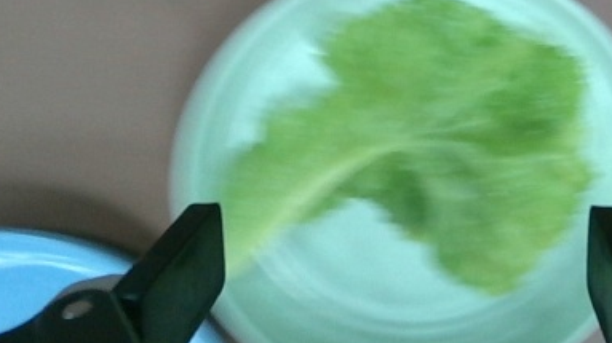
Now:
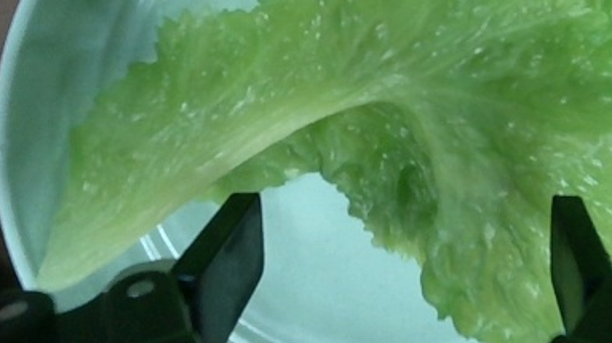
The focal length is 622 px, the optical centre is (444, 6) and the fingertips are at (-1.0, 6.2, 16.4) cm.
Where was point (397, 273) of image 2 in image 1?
[415, 254]
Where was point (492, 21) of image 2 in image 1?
[454, 96]
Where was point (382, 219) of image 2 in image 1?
[401, 222]
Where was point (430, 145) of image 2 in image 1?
[427, 174]
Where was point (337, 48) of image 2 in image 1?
[366, 124]
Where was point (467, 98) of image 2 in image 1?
[445, 143]
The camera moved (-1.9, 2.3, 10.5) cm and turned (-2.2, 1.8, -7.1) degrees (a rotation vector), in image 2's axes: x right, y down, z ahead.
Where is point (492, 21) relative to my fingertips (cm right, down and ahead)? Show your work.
Match in image 1: (454, 96)
Lens distortion: small
With the camera's turn undone = (454, 96) rotated by (2.2, -1.8, 7.1) degrees = (425, 71)
Disparity in x = 425 - 492 = -67 px
Pixels from centre = 425 - 444 = -19 px
Depth = (focal length · move right - pixels from centre · move ahead) / disparity = (622 · (-1.9) - (-19) · 10.5) / (-67) = (-1181.8 - (-199.5)) / (-67) = -982.3 / (-67) = 14.7 cm
Right of the camera = (x - centre x) · depth / focal length = (492 - 444) · 14.7 / 622 = 1.1 cm
Down from the camera = (y - centre y) · depth / focal length = (21 - 6) · 14.7 / 622 = 0.4 cm
Offset = (right, down, depth) - fingertips = (1.1, 0.4, 14.7) - (-1.0, 6.2, 16.4) = (2.1, -5.8, -1.7) cm
Between the fingers? no
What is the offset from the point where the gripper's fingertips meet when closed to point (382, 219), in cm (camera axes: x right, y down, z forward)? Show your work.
Match in image 1: (401, 222)
Lens distortion: small
With the camera's turn undone = (401, 222) rotated by (2.2, -1.8, 7.1) degrees = (357, 188)
Disparity in y = 188 - 219 = -31 px
Pixels from centre = 188 - 6 = 182 px
Depth = (focal length · move down - pixels from centre · move ahead) / disparity = (622 · 2.3 - 182 · 10.5) / (-31) = (1430.6 - 1911) / (-31) = -480.4 / (-31) = 15.5 cm
Right of the camera = (x - centre x) · depth / focal length = (382 - 444) · 15.5 / 622 = -1.5 cm
Down from the camera = (y - centre y) · depth / focal length = (219 - 6) · 15.5 / 622 = 5.3 cm
Offset = (right, down, depth) - fingertips = (-1.5, 5.3, 15.5) - (-1.0, 6.2, 16.4) = (-0.5, -0.9, -0.9) cm
Between the fingers? yes
